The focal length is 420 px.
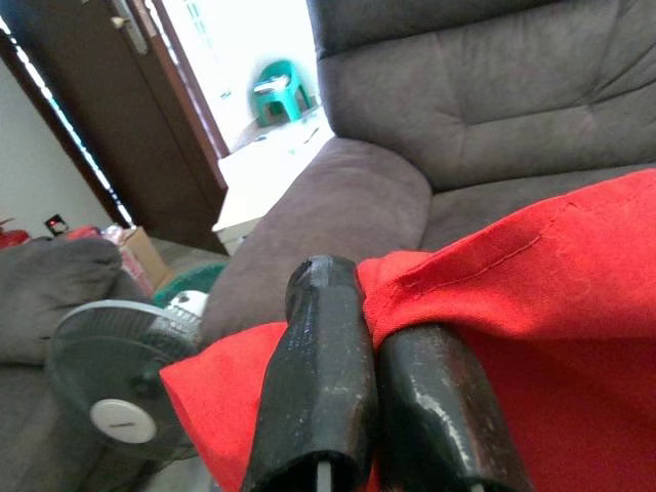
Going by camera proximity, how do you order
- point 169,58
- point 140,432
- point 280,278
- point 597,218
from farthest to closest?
1. point 169,58
2. point 140,432
3. point 280,278
4. point 597,218

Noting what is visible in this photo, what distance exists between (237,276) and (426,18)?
618 mm

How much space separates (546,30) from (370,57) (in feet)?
1.072

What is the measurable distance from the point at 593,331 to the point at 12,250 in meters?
1.158

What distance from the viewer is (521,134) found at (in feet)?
2.584

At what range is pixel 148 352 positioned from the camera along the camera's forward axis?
0.674m

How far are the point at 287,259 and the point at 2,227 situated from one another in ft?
4.985

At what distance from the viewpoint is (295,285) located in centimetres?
8.3

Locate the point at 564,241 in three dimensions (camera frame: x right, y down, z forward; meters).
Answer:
(0.034, 0.000, 0.060)

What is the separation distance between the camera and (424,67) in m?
0.817

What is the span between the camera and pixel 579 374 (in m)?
0.069

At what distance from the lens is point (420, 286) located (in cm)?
6.6

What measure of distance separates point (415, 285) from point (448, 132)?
82.7 cm

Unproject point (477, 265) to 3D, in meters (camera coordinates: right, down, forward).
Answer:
(0.023, 0.003, 0.065)

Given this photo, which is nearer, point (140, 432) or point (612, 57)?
point (140, 432)

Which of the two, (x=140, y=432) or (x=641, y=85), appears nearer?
(x=140, y=432)

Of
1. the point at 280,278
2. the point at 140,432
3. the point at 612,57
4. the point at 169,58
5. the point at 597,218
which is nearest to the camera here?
the point at 597,218

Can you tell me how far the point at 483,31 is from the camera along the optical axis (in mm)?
775

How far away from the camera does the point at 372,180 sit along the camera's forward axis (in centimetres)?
76.5

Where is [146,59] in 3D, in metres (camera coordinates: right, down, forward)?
(-0.569, -0.567, 1.270)

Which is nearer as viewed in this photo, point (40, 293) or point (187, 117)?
point (40, 293)

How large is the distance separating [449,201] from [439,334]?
2.636 feet

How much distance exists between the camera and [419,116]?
83.5cm
